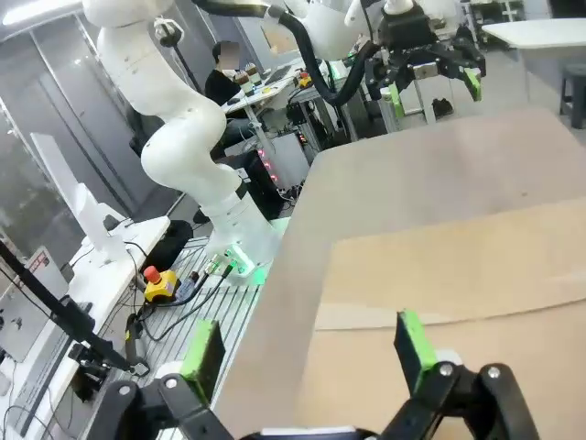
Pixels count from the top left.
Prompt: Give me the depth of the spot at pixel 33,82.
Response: Somewhere near 2.08 m.

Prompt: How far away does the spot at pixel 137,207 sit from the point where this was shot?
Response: It's roughly 3.24 m from the lens.

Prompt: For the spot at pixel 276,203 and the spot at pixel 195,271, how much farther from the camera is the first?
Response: The spot at pixel 276,203 is 1.28 m farther back.

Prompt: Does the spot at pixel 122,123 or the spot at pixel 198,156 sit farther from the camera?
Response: The farther one is the spot at pixel 122,123.

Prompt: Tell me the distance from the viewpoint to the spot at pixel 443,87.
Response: That's 2.75 m.

